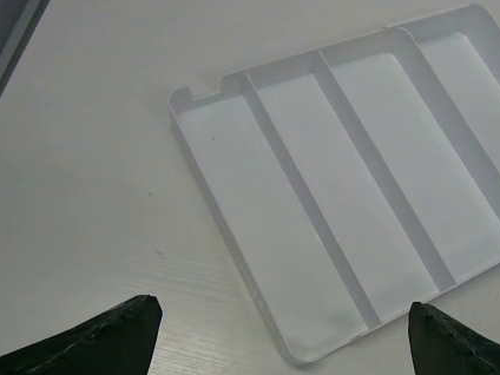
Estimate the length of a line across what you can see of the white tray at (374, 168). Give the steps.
Physical size ~ 27.0 cm
Opposite edges: (330, 46), (454, 286)
Size in pixels = sqrt((454 - 330)**2 + (286 - 46)**2) = 270 px
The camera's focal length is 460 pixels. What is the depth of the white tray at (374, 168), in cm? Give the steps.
Depth = focal length * physical size / size in pixels = 460 * 27.0 / 270 = 46.0 cm
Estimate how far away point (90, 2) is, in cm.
45.7
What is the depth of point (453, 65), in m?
0.53
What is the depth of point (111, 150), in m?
0.41
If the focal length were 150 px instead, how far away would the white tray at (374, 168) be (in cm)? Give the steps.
Depth = focal length * physical size / size in pixels = 150 * 27.0 / 270 = 15.0 cm
